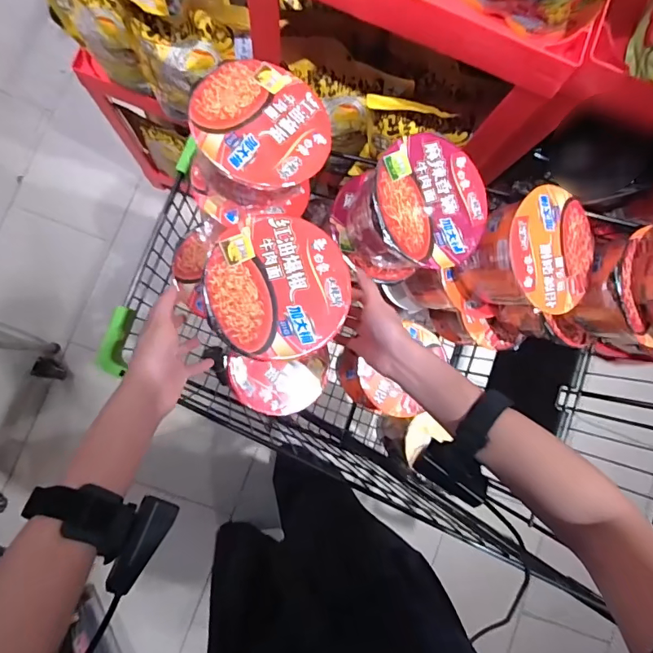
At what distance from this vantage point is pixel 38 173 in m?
1.37

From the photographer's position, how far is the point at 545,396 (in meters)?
0.73

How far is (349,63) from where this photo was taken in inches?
24.74

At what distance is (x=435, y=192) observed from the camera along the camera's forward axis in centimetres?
50.7

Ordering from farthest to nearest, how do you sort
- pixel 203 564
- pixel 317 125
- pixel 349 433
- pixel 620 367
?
1. pixel 203 564
2. pixel 349 433
3. pixel 620 367
4. pixel 317 125

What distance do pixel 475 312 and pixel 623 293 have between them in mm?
173

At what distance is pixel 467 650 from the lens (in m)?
0.45

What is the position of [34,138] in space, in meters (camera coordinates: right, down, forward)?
(-0.873, -0.564, 1.363)

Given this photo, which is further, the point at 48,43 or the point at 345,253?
the point at 48,43

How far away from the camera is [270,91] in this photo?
490mm

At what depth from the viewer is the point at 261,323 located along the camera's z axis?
0.46m

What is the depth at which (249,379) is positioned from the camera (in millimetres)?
666

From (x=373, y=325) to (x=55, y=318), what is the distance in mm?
1282

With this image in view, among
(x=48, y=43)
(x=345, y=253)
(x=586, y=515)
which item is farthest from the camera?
(x=48, y=43)

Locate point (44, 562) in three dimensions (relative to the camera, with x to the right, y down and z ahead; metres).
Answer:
(-0.181, 0.151, 0.293)

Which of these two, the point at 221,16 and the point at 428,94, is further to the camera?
the point at 428,94

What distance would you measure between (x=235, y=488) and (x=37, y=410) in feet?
1.98

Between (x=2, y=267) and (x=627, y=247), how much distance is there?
1.55 metres

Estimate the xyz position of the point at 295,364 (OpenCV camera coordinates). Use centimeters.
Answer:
(-4.6, 5.7, 68.6)

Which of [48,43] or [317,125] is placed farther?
[48,43]

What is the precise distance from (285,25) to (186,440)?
110.0 cm

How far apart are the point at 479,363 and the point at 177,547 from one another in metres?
1.01

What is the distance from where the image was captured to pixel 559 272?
0.54 meters
